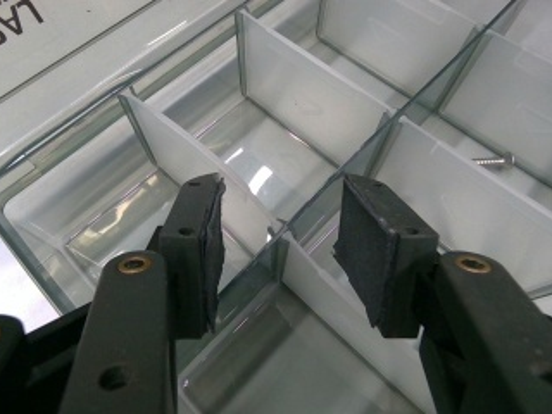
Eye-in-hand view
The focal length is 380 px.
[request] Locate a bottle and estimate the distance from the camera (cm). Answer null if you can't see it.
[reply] null
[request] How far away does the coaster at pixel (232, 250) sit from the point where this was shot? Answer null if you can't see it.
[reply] null
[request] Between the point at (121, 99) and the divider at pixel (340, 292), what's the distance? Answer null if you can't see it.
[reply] approximately 8.2 centimeters
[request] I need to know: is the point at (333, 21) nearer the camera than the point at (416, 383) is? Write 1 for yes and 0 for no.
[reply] 0
